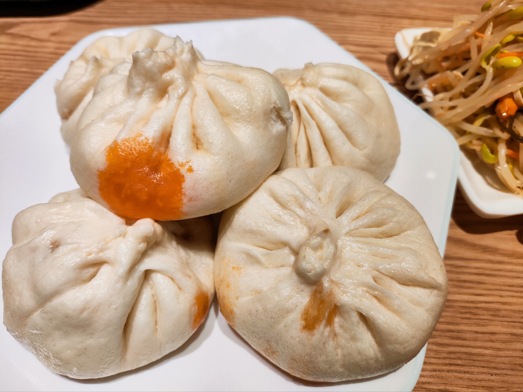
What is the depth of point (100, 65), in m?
0.170
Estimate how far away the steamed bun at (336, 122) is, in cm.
18.3
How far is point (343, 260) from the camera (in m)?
0.120
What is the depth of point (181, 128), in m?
0.125
